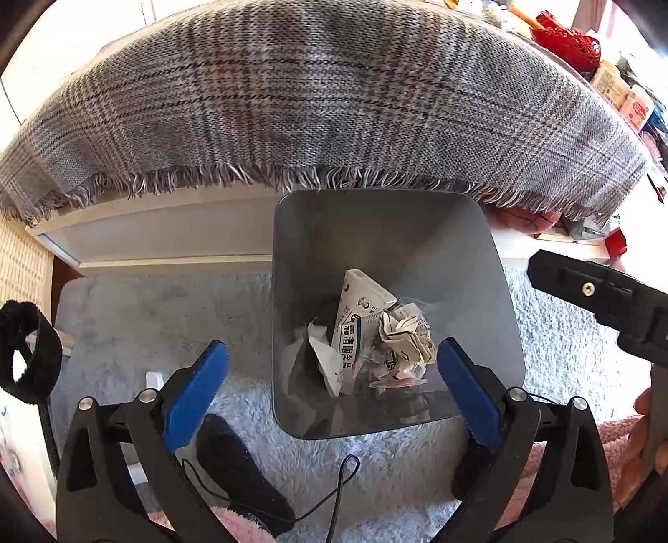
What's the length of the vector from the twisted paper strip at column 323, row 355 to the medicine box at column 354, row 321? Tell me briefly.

roughly 0.055 m

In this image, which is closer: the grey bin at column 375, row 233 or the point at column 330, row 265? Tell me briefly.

It's the grey bin at column 375, row 233.

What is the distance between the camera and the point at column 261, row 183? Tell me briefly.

0.201 m or so.

